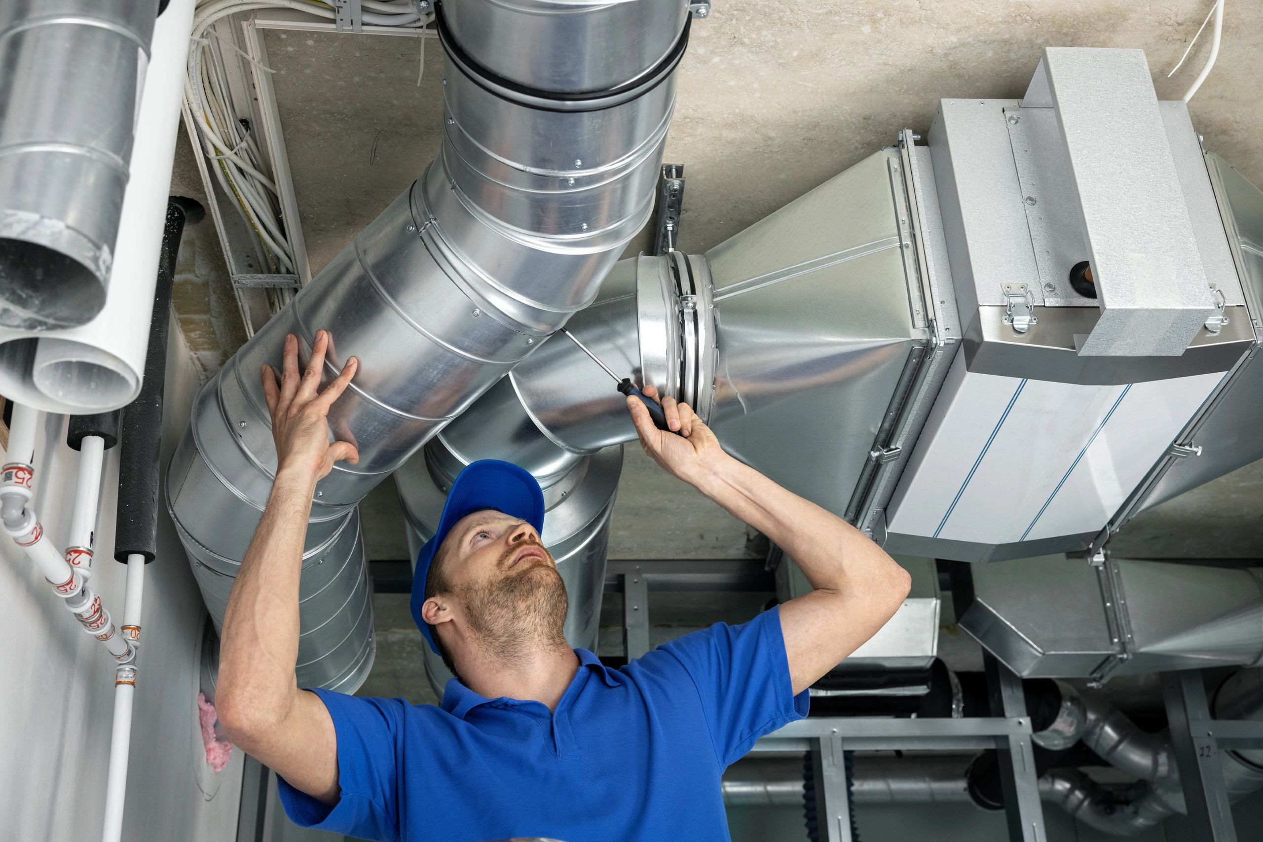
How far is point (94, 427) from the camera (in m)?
1.569
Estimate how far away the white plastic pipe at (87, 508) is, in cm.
150.7
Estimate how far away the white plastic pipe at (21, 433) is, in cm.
134.4
